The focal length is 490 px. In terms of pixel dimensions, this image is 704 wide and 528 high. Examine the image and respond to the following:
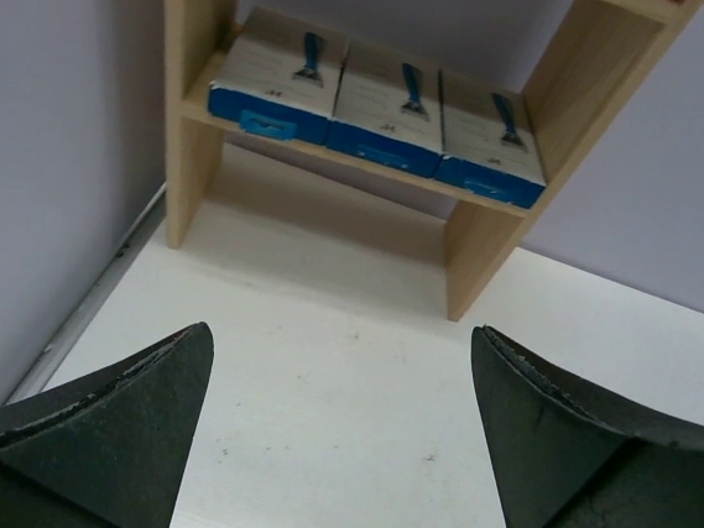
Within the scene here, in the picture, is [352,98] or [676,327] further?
[676,327]

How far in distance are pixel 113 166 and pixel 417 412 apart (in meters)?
0.444

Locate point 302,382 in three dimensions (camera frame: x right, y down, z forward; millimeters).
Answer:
(-56, 134, 549)

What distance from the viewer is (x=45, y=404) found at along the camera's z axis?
0.085 metres

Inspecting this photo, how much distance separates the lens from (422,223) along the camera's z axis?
789mm

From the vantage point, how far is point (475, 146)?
1.625ft

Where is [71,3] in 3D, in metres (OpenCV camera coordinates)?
(-0.215, -0.200, 0.378)

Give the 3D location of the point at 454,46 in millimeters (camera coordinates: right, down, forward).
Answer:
(129, -273, 612)

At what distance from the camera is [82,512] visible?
80 mm

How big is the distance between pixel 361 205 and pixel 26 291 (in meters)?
0.468

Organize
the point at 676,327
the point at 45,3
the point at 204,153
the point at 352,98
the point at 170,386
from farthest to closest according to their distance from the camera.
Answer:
the point at 676,327 > the point at 204,153 > the point at 352,98 > the point at 45,3 > the point at 170,386

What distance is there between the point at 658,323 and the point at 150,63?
32.99 inches

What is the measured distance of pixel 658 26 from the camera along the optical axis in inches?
14.93

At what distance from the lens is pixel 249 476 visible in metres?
0.466

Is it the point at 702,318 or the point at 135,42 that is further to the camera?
the point at 702,318

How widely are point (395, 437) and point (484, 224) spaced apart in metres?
0.288

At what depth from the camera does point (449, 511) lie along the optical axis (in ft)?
1.628

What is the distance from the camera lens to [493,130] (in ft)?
1.725

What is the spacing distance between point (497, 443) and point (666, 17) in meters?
0.396

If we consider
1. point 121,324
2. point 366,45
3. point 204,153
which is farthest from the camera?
point 204,153

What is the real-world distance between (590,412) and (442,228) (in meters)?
0.729

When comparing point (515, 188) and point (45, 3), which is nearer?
point (45, 3)

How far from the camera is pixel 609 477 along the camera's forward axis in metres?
0.066
